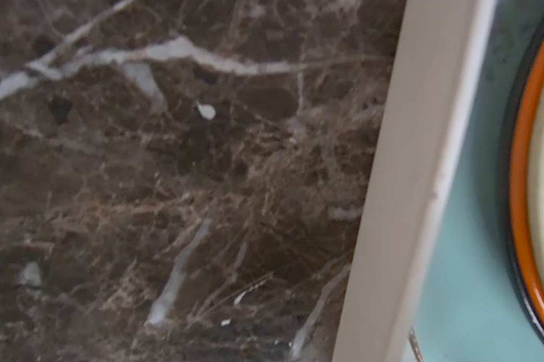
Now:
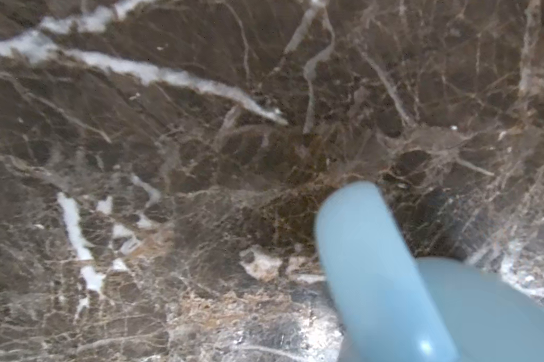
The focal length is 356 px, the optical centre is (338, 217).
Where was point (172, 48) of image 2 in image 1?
out of view
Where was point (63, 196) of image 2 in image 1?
out of view
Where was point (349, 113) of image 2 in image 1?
out of view
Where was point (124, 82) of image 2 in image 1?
out of view
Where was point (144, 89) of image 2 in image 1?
out of view
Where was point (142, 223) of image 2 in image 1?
out of view
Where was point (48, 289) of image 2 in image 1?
out of view
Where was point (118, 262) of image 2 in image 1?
out of view
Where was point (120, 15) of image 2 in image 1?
out of view
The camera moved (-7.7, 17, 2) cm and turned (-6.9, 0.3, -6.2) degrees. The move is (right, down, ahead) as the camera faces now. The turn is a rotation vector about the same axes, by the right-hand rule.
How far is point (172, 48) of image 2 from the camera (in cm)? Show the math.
Match in image 1: out of view, so can't triangulate
Depth ~ 13.1 cm
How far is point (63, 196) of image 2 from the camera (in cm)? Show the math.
Match in image 1: out of view, so can't triangulate
Depth ~ 13.8 cm
